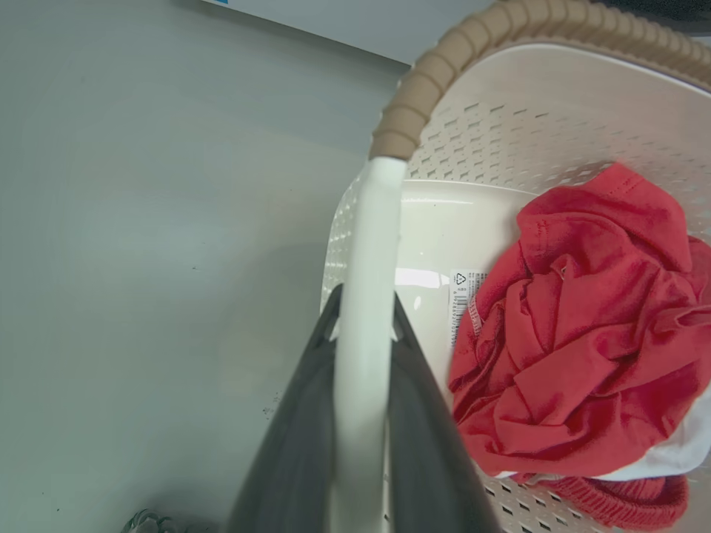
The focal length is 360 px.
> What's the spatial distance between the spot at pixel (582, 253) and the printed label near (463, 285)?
approximately 7.1 cm
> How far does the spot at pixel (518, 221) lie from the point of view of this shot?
approximately 22.5 cm
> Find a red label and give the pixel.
I can't find the red label in this picture.
